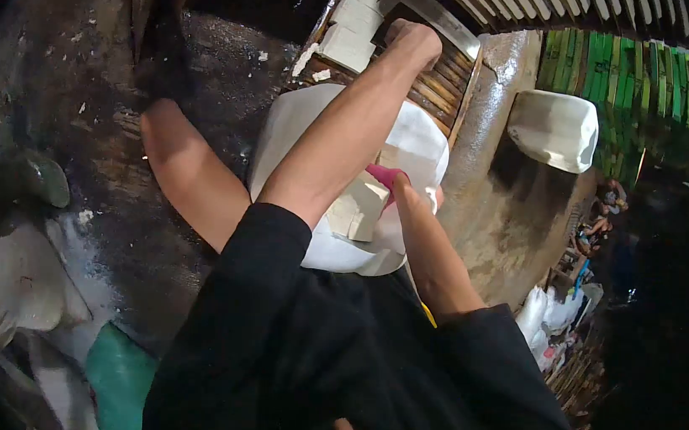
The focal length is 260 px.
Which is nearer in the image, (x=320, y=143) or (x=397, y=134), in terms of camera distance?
(x=320, y=143)

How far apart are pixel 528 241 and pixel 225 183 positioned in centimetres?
193.3

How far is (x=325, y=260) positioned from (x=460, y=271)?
0.569 feet

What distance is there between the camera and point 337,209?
550 mm

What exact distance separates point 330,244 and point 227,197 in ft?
0.713

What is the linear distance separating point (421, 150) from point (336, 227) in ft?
0.882

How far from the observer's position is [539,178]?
1337 mm

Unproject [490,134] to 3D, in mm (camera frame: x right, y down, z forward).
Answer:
(600, -329, 907)

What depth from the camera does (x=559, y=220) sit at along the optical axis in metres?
1.750

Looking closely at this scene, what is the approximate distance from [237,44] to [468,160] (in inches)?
34.81

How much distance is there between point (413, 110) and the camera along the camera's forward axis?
0.351 m

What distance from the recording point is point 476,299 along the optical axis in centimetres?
25.2

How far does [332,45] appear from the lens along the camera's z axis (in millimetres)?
536

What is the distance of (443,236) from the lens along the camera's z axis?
12.63 inches

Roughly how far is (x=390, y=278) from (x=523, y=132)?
960 millimetres

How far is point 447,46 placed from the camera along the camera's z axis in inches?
27.14

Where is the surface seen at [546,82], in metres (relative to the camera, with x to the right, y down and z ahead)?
(1.081, -0.697, 0.920)

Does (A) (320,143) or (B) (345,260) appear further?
(B) (345,260)

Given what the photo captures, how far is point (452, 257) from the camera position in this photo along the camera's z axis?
0.954 ft

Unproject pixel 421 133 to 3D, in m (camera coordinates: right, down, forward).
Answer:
(0.113, -0.121, 0.358)
